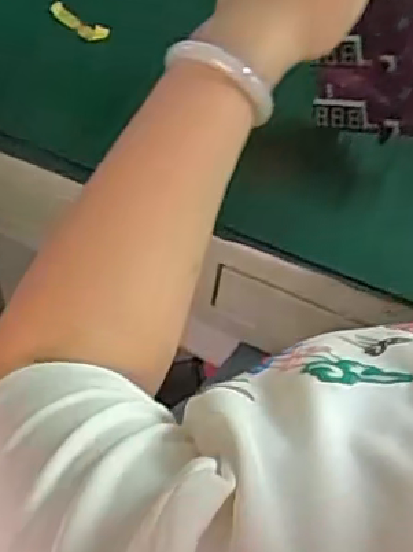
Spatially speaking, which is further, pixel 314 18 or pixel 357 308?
pixel 357 308

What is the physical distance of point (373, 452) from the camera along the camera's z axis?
233mm

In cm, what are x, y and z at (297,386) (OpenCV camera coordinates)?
(3.4, 4.1, 29.2)

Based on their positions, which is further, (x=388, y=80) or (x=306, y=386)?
(x=388, y=80)

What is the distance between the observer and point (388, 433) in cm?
24.4

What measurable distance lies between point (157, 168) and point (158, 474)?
0.685 ft

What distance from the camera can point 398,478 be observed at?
217 mm

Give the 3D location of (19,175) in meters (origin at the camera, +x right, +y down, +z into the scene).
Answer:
(-0.138, -0.074, 0.580)

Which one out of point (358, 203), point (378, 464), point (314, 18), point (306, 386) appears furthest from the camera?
point (358, 203)

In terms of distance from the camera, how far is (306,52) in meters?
0.419

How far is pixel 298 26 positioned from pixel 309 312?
22.7 centimetres

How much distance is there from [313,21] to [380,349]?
180 mm

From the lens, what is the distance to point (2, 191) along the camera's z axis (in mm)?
618

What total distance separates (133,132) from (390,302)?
230mm

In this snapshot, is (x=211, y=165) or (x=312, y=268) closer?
(x=211, y=165)

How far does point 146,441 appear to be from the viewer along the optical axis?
0.252 meters

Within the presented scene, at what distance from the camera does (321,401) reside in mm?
269

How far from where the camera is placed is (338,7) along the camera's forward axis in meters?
0.410

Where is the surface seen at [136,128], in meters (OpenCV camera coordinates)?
(-0.036, -0.075, 0.407)

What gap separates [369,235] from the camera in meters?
0.581

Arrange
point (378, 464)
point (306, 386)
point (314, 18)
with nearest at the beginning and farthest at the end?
point (378, 464), point (306, 386), point (314, 18)

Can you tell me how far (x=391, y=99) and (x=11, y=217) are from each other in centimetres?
31.4

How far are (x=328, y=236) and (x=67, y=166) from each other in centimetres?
19.5
